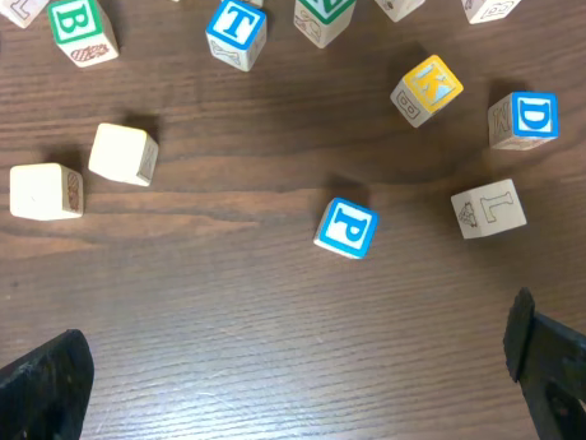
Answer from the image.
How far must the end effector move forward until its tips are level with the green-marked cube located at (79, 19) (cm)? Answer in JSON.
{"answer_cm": 21.3}

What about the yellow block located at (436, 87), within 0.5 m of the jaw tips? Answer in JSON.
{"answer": true}

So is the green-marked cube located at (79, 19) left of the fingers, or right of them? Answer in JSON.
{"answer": "left"}

